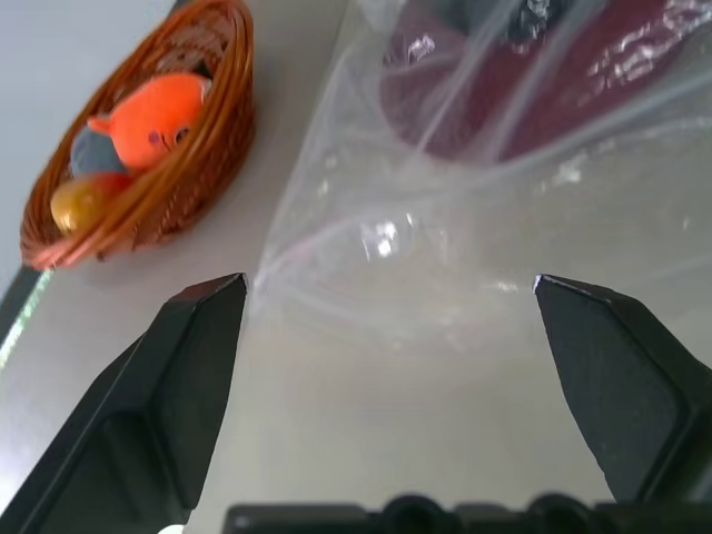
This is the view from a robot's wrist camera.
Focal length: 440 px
[request] Check whether the distance from the camera to point (27, 372) is below 6 inches.
[reply] No
[request] I need to know: is point (125, 363) nearer the camera than point (408, 386) is?
[reply] Yes
[request] Which is farther from the spot the photo was taken from, point (591, 344) or point (312, 461)?
[reply] Point (312, 461)
[request] Report the depth difference of point (175, 247) with respect to point (333, 483).
[reply] 4.9 inches
